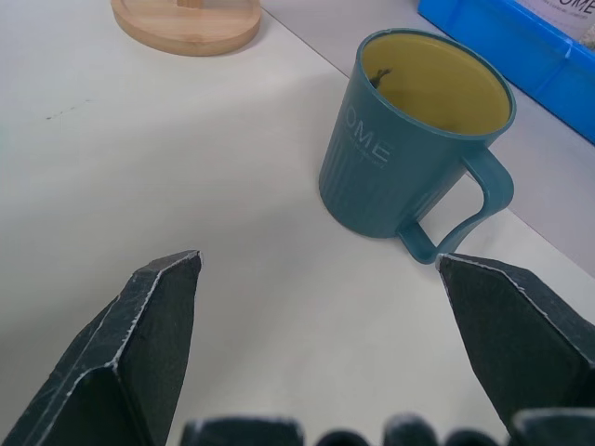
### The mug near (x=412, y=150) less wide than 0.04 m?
No.

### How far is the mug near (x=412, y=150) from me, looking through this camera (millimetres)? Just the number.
165

